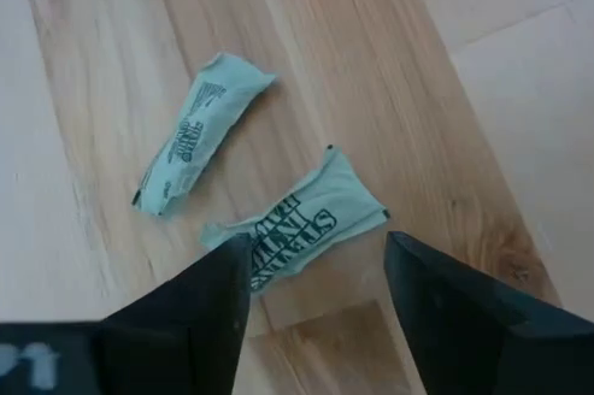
The forward distance from the fingertips along the tool axis to the pale green sachet near (229, 82) is 31 millimetres.
The lateral and vertical move bringing the gripper in line with the pale green sachet near (229, 82) is 29 millimetres to the left and 43 millimetres up.
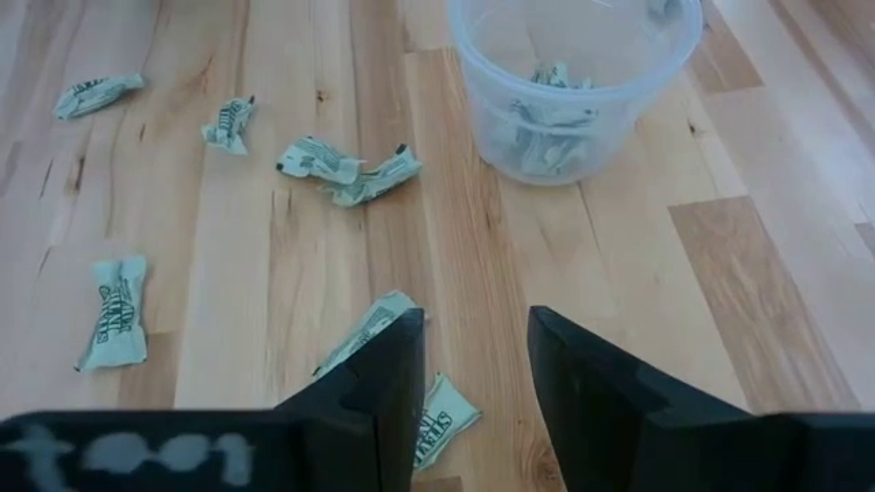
The forward distance from the fingertips along the tool axis to the pale green sachet near (116, 347) is 89 millimetres.
The lateral and vertical move bringing the gripper in line with the pale green sachet near (116, 347) is 170 millimetres to the left and 63 millimetres down.
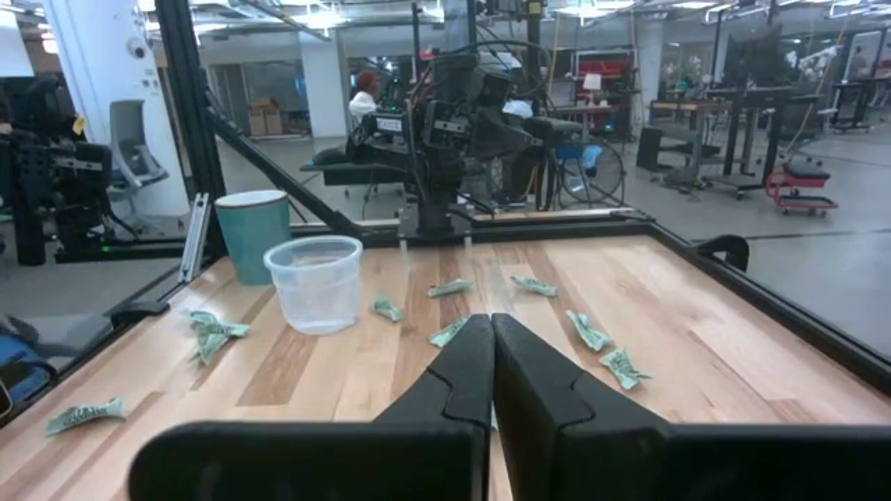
The forward distance from the fingertips along the tool axis to the pale green sachet near (78, 415) is 200 millimetres.
The lateral and vertical move bringing the gripper in line with the pale green sachet near (78, 415) is 313 millimetres to the left and 196 millimetres down.
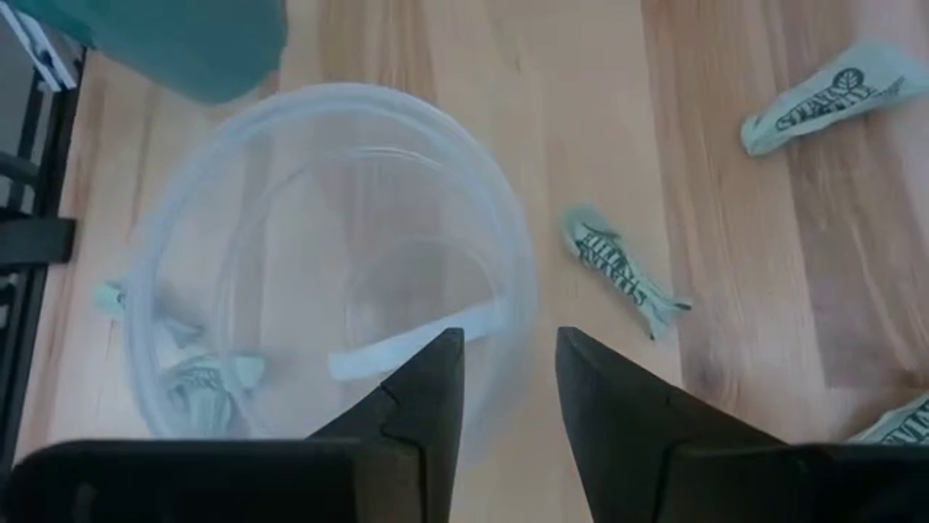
The forward distance from the fingertips along the tool axis to the pale green sachet near (595, 241) is 72 millimetres.
The lateral and vertical move bringing the gripper in line with the pale green sachet near (595, 241) is 37 millimetres to the right and 2 millimetres up.
